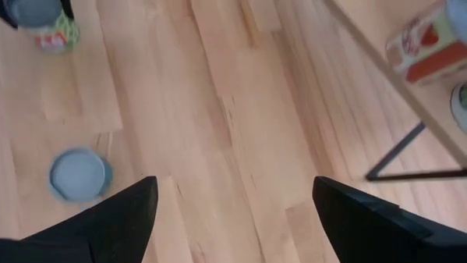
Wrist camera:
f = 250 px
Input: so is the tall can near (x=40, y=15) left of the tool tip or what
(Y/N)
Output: Y
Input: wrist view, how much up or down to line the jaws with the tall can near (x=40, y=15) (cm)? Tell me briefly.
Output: A correction of 9.1 centimetres up.
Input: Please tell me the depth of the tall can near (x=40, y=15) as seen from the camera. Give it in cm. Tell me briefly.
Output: About 30.2 centimetres from the camera.
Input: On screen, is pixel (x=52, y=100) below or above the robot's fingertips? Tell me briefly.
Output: In the picture, pixel (x=52, y=100) is above the robot's fingertips.
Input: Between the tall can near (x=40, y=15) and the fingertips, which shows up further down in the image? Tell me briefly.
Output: In the image, the fingertips appear further down.
